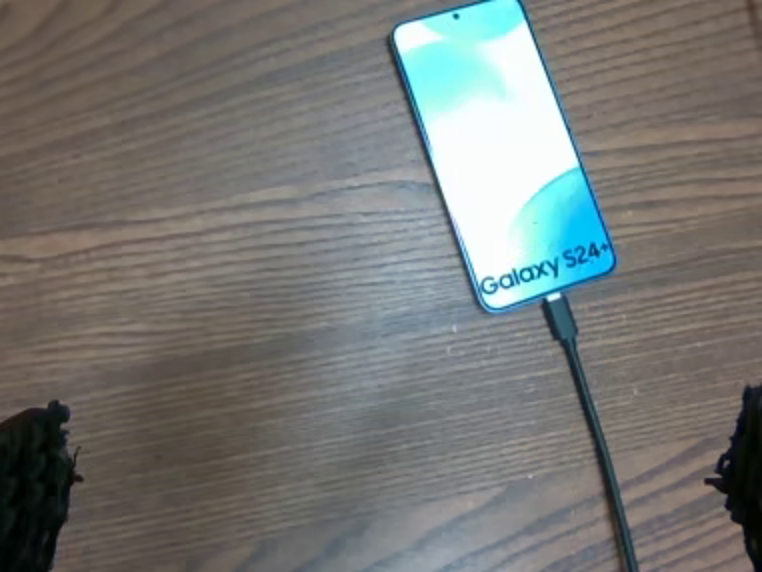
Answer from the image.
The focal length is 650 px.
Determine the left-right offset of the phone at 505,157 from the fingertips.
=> 6.4 centimetres to the right
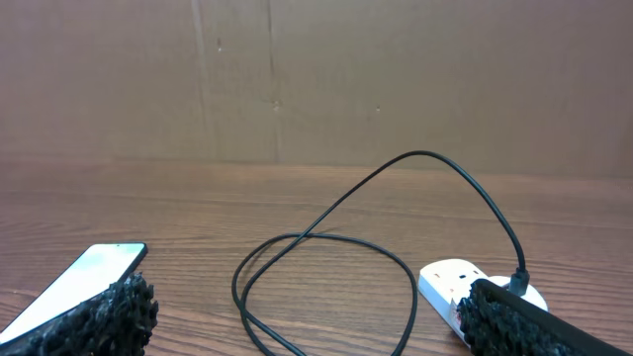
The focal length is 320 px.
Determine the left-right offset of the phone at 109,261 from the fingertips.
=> 24.4 centimetres to the left
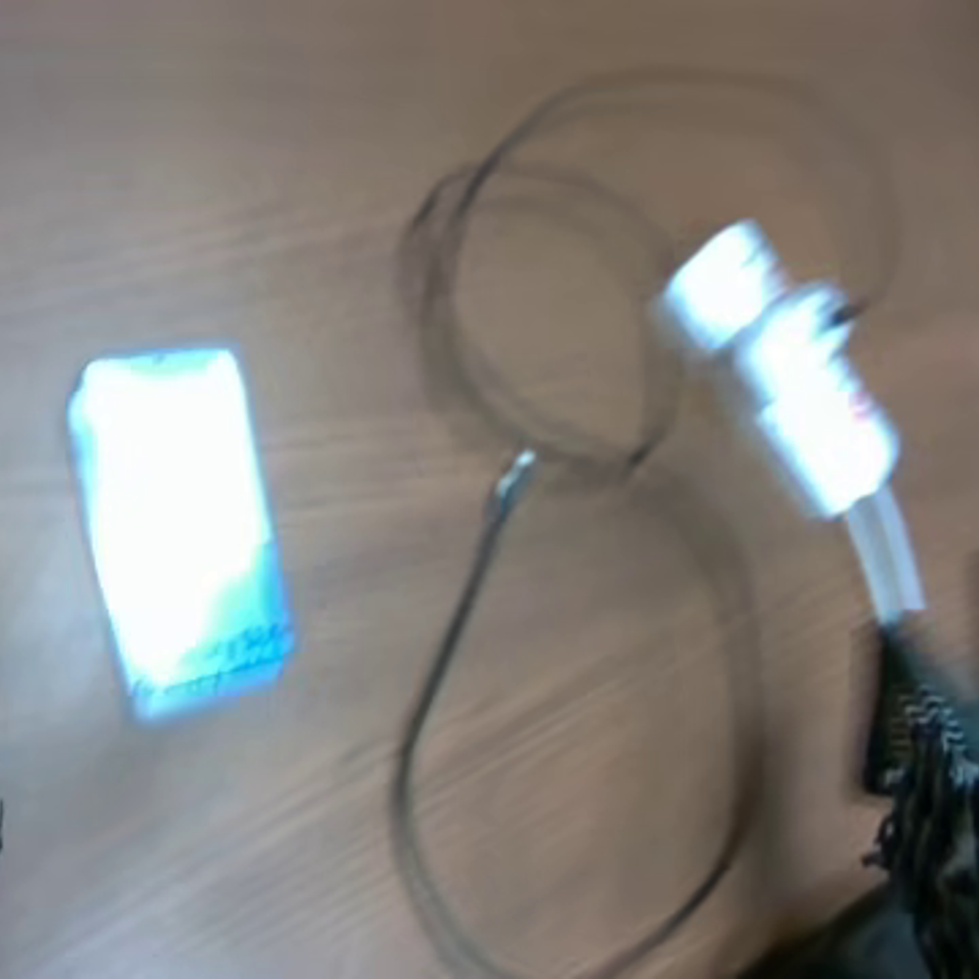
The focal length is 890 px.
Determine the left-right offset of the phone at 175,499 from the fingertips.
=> 11.3 centimetres to the left
